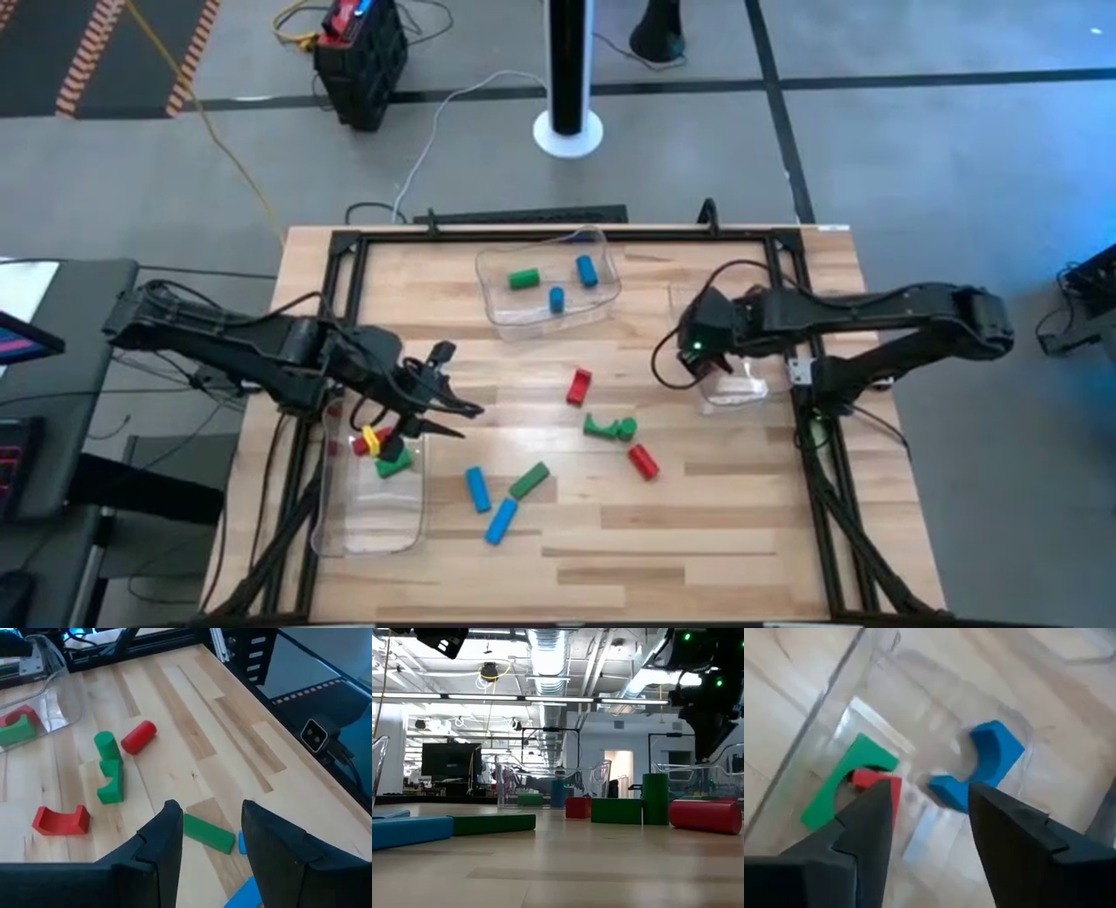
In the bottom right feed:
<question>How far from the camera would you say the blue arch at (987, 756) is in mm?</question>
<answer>Around 224 mm.</answer>
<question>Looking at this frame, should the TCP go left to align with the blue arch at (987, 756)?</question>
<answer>no</answer>
